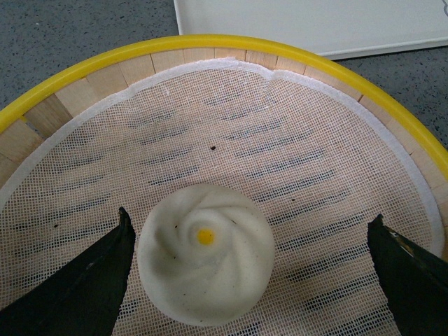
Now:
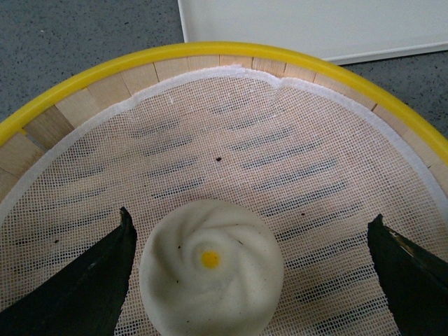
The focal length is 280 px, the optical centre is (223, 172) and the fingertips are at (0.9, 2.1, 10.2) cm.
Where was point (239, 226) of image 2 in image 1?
[233, 207]
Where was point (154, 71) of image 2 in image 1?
[151, 63]
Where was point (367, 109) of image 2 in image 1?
[354, 100]
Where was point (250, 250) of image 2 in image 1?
[243, 229]
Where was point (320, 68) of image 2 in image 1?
[309, 61]
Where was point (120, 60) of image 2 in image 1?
[118, 51]
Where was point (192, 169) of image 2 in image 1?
[187, 157]
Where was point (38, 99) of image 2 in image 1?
[37, 87]
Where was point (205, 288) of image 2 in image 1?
[200, 263]
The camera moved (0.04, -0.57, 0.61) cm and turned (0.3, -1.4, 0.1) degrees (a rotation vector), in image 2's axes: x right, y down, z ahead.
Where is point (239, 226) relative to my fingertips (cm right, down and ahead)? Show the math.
Same point in image 1: (233, 207)
Lens distortion: small
With the camera's turn undone = (233, 207) rotated by (-0.3, 1.4, -0.1) degrees = (240, 209)
Shift in y = 209 − 226 = -17 px
Pixels from centre = 209 − 172 = 37 px
Depth = (focal length × move down − pixels from centre × move ahead) / shift = (280 × (-0.57) − 37 × 0.61) / (-17) = (-159.6 − 22.57) / (-17) = -182.17 / (-17) = 10.7 cm
Right of the camera = (x − centre x) × depth / focal length = (239 − 223) × 10.7 / 280 = 0.6 cm
Down from the camera = (y − centre y) × depth / focal length = (226 − 172) × 10.7 / 280 = 2.1 cm
Offset = (right, down, depth) − fingertips = (0.6, 2.1, 10.7) − (0.9, 2.1, 10.2) = (-0.3, 0.0, 0.5) cm
Between the fingers? maybe
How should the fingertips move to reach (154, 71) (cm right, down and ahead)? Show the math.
Same point in image 1: (151, 63)
Lens distortion: small
With the camera's turn undone = (151, 63) rotated by (-0.3, 1.4, -0.1) degrees = (158, 65)
Shift in y = 65 − 71 = -6 px, too small to triangulate
Depth ≈ 14.5 cm
Right of the camera = (x − centre x) × depth / focal length = (154 − 223) × 14.5 / 280 = -3.6 cm
Down from the camera = (y − centre y) × depth / focal length = (71 − 172) × 14.5 / 280 = -5.2 cm
Offset = (right, down, depth) − fingertips = (-3.6, -5.2, 14.5) − (0.9, 2.1, 10.2) = (-4.5, -7.3, 4.3) cm
Between the fingers? no
